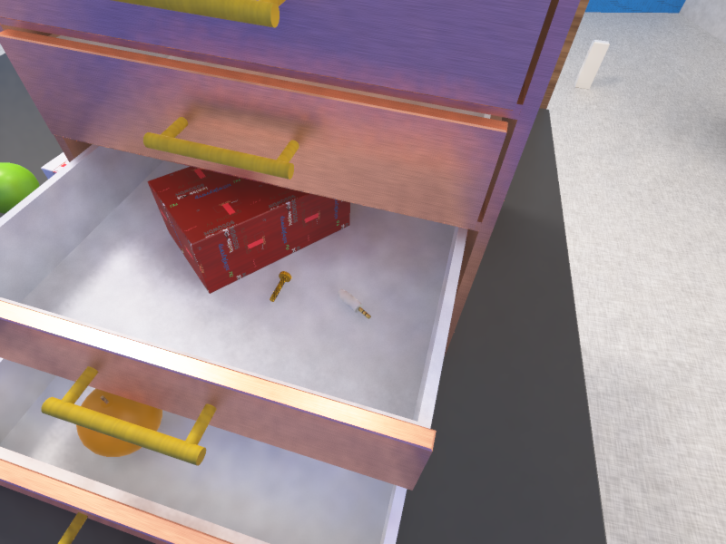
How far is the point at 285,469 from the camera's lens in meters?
0.391

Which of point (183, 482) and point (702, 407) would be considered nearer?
point (183, 482)

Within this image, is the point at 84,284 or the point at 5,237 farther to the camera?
the point at 84,284

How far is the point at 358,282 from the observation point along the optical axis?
0.411 m

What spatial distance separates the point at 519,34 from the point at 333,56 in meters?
0.105

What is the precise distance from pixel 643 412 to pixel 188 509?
1.419 metres

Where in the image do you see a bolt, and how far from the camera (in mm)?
(283,279), 399 mm

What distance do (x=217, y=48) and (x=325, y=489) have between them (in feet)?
1.173

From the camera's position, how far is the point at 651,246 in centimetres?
180.8

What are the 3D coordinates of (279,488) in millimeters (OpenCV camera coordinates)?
(-73, 191, 381)

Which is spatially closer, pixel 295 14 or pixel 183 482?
pixel 295 14

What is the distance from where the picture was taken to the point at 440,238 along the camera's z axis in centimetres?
45.4

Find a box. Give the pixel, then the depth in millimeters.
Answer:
(240, 221), 363 millimeters

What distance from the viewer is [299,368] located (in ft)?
1.148

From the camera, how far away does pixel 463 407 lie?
1.474ft

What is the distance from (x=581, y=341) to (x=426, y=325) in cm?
132.2

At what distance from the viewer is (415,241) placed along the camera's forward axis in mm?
449

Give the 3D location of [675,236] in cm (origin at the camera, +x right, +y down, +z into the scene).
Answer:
(134.7, -15.4, 185.4)

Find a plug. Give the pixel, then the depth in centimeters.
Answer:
(352, 302), 38.4 centimeters

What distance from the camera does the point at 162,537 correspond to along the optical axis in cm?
28.4
